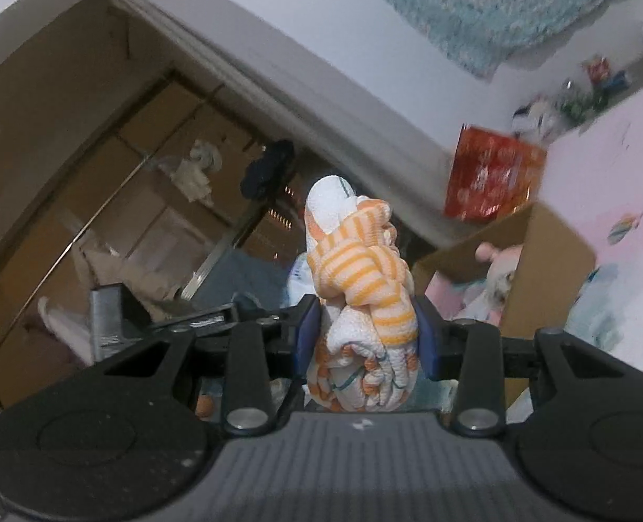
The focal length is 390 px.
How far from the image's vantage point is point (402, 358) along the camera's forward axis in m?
0.12

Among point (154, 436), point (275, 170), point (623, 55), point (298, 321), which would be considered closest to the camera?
point (154, 436)

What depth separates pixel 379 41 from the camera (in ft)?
5.57

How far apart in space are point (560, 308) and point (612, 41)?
4.689ft

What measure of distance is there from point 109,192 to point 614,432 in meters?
3.50

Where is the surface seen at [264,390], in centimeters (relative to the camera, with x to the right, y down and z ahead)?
(-1.1, 2.5, 7.2)

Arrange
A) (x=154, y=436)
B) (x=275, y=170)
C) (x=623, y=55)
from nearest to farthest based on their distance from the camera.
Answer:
1. (x=154, y=436)
2. (x=623, y=55)
3. (x=275, y=170)

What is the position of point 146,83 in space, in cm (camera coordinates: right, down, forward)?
(-161.6, -153.3, 300.4)

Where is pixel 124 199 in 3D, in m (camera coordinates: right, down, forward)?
(-1.660, -0.474, 2.966)

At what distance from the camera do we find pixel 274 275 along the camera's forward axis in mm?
3099

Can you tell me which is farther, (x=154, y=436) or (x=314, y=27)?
(x=314, y=27)

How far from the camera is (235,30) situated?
5.440 feet

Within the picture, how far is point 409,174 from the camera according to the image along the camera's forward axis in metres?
1.90

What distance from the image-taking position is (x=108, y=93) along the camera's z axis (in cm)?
292.6

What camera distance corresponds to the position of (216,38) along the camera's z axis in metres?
1.74

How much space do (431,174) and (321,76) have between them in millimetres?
726

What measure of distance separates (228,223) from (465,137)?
6.736ft

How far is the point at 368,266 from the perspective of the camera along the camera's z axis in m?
0.12

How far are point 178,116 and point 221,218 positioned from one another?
1030 mm

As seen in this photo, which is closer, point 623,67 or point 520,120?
point 623,67

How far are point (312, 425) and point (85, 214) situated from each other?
3494mm

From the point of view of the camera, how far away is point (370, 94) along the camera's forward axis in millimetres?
1695

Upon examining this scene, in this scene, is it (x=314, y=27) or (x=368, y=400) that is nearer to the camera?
(x=368, y=400)
